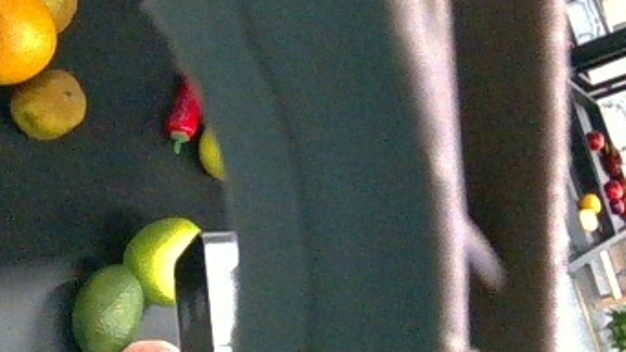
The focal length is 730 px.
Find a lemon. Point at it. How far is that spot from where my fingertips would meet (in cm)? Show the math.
Where the fingertips would meet: pixel (346, 340), depth ≈ 10.2 cm
Lemon: pixel (160, 242), depth ≈ 62.1 cm
Forward = object depth - fingertip depth = 62.1 - 10.2 = 51.9 cm
Right of the fingertips ≈ -11.3 cm
Down from the fingertips ≈ 2.6 cm
Distance = √(forward² + right² + down²) = √(51.9² + (-11.3)² + 2.6²) = 53.2 cm
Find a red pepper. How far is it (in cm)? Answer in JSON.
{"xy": [183, 121], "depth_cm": 76.8}
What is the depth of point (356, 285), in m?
0.06
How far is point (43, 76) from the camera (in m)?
0.61
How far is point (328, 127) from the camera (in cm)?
5.4
